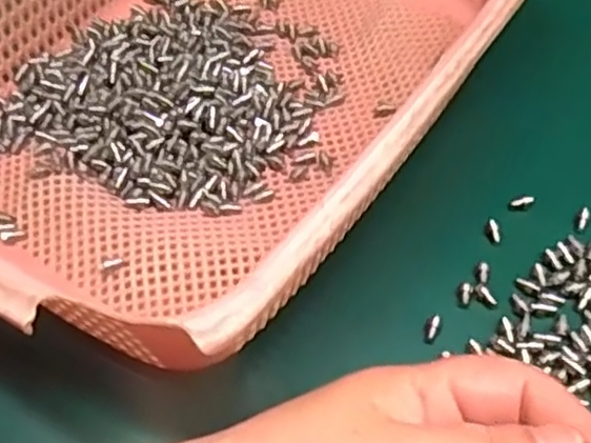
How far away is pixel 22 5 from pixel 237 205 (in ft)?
0.463

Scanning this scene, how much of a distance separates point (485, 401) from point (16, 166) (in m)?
0.222

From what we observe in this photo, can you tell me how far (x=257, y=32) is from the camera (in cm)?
38.2

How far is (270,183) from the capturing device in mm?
328

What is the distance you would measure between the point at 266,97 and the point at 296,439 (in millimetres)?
193

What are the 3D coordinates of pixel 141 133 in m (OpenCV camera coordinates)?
(-0.068, -0.039, 0.328)

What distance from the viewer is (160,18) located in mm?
381

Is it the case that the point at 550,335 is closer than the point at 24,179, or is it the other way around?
the point at 550,335

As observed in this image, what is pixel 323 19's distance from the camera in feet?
1.279

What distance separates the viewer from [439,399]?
216mm

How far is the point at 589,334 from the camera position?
285mm

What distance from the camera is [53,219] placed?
31.1 centimetres

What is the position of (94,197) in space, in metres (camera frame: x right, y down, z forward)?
(-0.086, -0.010, 0.317)

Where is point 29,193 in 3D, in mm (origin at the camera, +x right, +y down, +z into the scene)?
(-114, -12, 318)

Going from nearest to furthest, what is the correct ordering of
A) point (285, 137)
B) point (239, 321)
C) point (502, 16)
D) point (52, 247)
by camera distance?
point (239, 321), point (502, 16), point (52, 247), point (285, 137)

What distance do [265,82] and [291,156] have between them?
4.4 cm

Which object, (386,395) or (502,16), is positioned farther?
(502,16)

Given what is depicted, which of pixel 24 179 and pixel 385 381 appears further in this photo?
pixel 24 179

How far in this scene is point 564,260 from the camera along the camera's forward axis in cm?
30.4

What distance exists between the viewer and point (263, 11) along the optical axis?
1.287ft

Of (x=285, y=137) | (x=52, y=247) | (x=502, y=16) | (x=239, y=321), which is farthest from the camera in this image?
(x=285, y=137)

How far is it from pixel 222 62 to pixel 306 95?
1.73 inches

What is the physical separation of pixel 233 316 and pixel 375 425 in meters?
0.048
